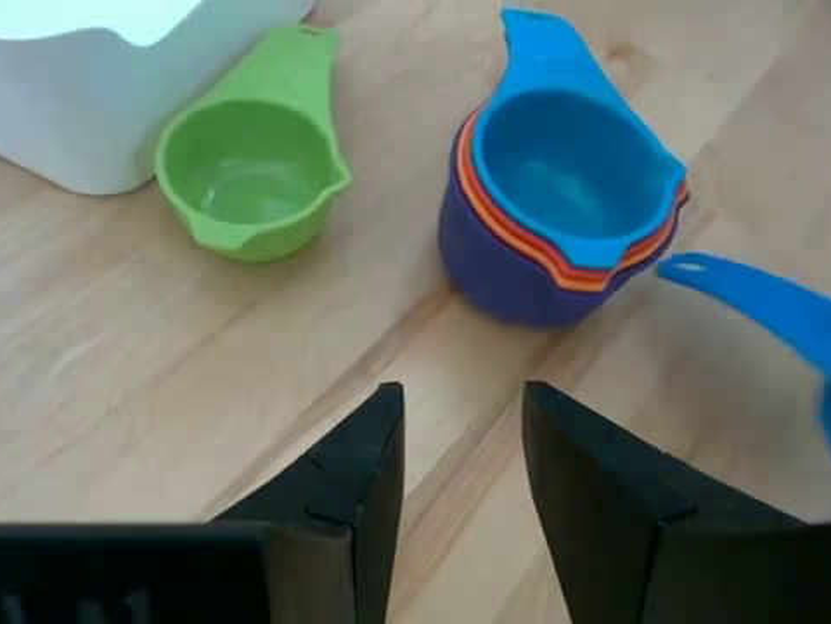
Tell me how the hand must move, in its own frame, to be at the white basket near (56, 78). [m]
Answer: Left: 0.126 metres, up: 0.067 metres, forward: 0.097 metres.
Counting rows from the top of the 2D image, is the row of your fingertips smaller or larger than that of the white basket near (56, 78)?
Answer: Larger.
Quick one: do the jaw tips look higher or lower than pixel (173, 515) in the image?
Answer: Higher.
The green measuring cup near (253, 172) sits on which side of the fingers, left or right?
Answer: Left.
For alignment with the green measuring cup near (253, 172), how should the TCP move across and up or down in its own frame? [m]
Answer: Left: 0.079 metres, up: 0.032 metres.
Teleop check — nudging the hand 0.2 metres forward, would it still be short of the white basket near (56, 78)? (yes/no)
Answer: No.
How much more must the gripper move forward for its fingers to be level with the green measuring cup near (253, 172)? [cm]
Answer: About 15.1 centimetres.
